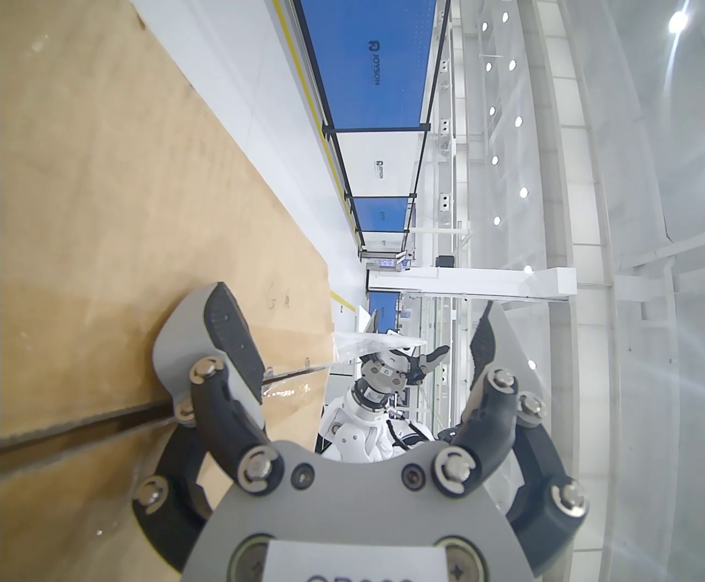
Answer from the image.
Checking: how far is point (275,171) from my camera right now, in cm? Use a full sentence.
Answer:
The camera sees point (275,171) at a depth of 182.5 cm.
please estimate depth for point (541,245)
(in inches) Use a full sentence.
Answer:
Along the camera's viewing axis, point (541,245) is 191.6 in out.
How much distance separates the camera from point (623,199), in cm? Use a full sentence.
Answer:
Looking through the camera, point (623,199) is about 375.3 cm away.
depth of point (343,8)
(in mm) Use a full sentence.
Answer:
The camera sees point (343,8) at a depth of 1710 mm.
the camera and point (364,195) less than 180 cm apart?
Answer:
no
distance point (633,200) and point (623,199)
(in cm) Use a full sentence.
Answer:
Taking depth into account, point (633,200) and point (623,199) are 15.5 cm apart.
